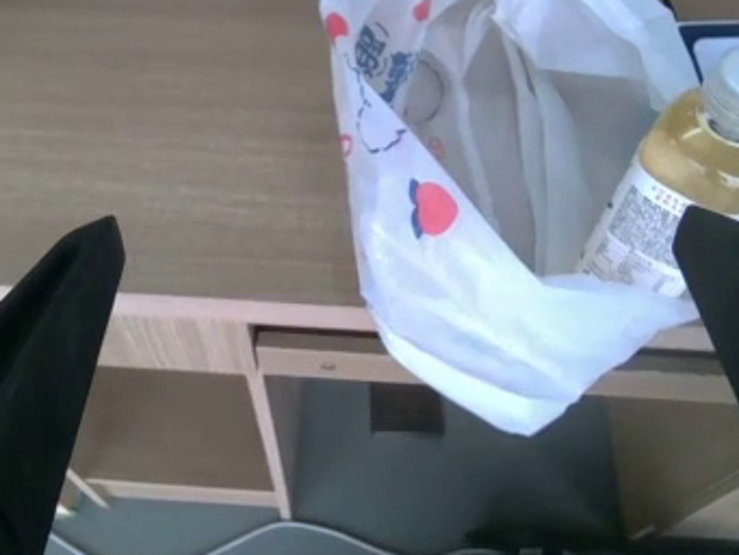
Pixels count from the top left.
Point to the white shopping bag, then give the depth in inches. 482,146, 20.0 in
